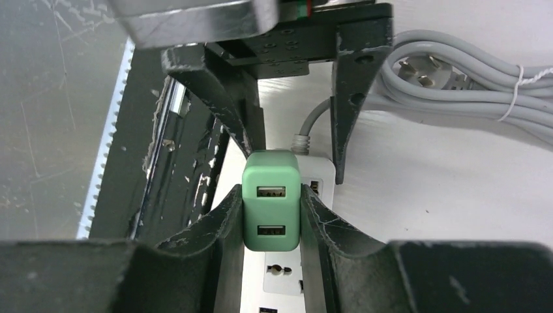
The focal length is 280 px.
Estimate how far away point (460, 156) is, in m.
0.212
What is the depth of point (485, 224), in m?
0.205
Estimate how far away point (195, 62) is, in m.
0.119
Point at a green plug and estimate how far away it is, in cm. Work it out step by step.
Position in the image: (271, 177)
Edge pixels: (243, 200), (299, 200)
Apparent size = 299 - 243 = 56 px
Actual size ≈ 2.4 cm
Distance from the camera = focal length * actual size / apparent size = 280 * 2.4 / 56 = 12.0 cm
